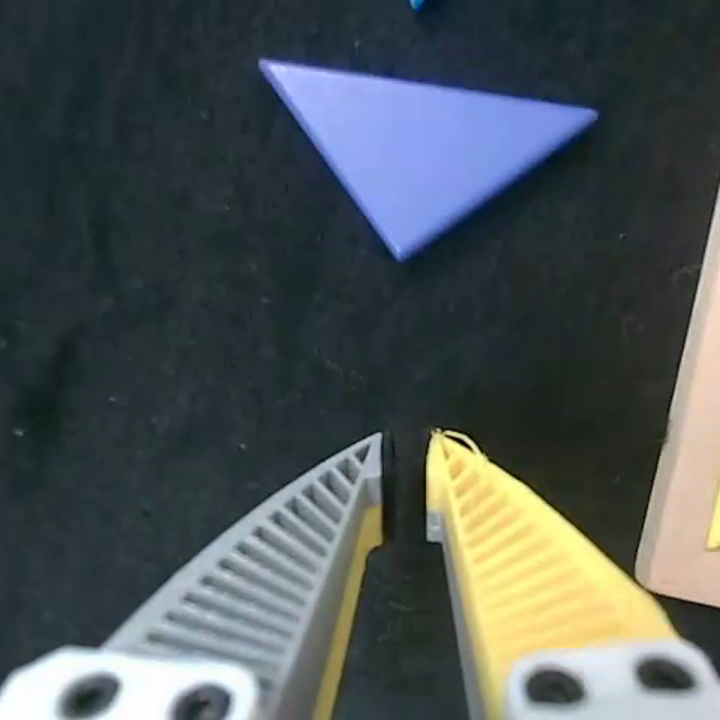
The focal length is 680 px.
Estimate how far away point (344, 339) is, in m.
0.139
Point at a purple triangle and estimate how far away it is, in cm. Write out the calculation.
Pixel: (417, 143)
Edges: (402, 258), (428, 85)
Span in pixels = √((428 − 402)² + (258 − 85)²) = 175 px
Physical span ≈ 3.3 cm
Distance from the camera = focal length × physical span ÷ span in pixels = 680 × 3.3 ÷ 175 = 12.8 cm
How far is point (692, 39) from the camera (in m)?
0.135
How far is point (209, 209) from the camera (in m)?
0.139
